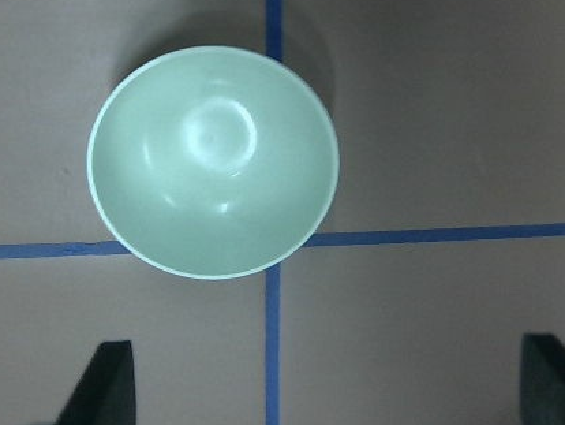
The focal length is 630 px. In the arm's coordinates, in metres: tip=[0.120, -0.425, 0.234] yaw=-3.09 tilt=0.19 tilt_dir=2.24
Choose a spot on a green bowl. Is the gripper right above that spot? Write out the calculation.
Green bowl: at (213, 159)
Going straight down, the gripper lands at: (253, 118)
Offset right in the image ≈ -0.025 m
Offset up in the image ≈ -0.026 m
Image right, in the arm's axes = (cos(yaw), sin(yaw)) = (cos(-3.09), sin(-3.09)) = (-0.999, -0.052)
Image up, in the arm's axes = (-sin(yaw), cos(yaw)) = (0.052, -0.999)
Move = offset right × image right + offset up × image up = -0.025 × (-0.999, -0.052) + (-0.026) × (0.052, -0.999) = (0.024, 0.027) m
New position = tip + move = (0.120, -0.425) + (0.024, 0.027) = (0.144, -0.398) m
Distance to move = √(0.024² + 0.027²) = 0.036 m
Lined up (within 0.02 m)? 0.036 ≥ 0.02, so no
